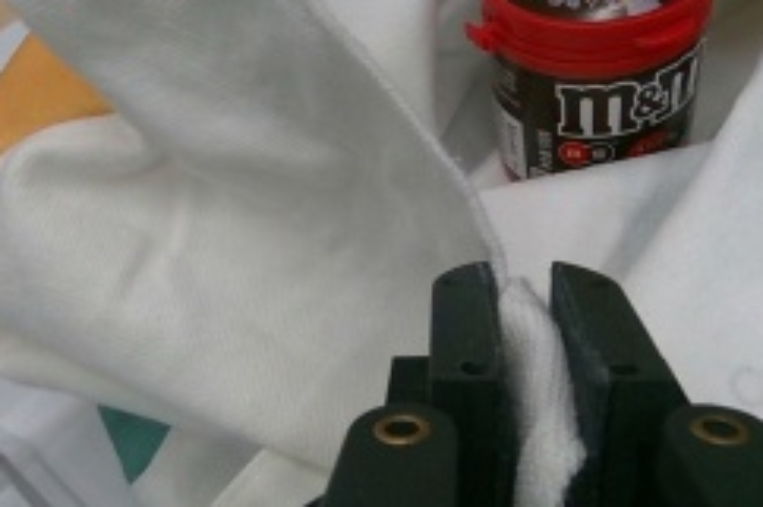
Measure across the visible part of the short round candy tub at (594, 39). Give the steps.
True size ≈ 6.0 cm
Edges: (474, 42), (701, 42)
Size in pixels = 701 - 474 = 227 px
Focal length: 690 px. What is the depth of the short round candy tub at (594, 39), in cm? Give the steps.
Distance from the camera = focal length * true size / size in pixels = 690 * 6.0 / 227 = 18.2 cm
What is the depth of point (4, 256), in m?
0.12
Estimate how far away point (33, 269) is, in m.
0.12
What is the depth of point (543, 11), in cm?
17.2
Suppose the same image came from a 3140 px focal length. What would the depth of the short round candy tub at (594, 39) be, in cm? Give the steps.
Distance from the camera = focal length * true size / size in pixels = 3140 * 6.0 / 227 = 83.0 cm
